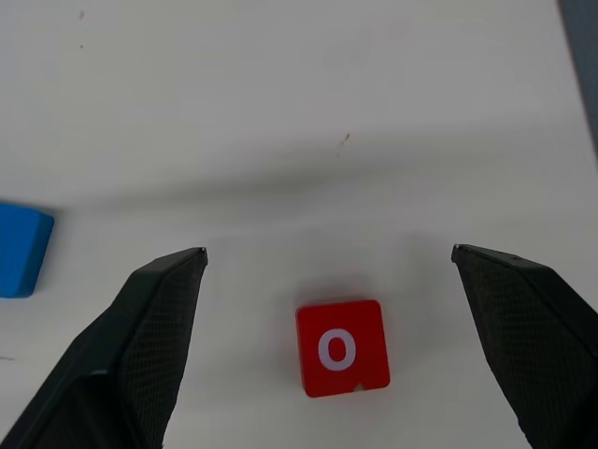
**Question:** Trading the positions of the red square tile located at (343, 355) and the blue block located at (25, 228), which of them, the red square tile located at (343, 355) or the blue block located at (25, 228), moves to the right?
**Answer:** The blue block.

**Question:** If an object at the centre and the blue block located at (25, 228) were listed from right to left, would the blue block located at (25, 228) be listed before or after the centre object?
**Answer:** After.

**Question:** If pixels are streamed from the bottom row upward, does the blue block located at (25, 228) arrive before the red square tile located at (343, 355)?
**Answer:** No.

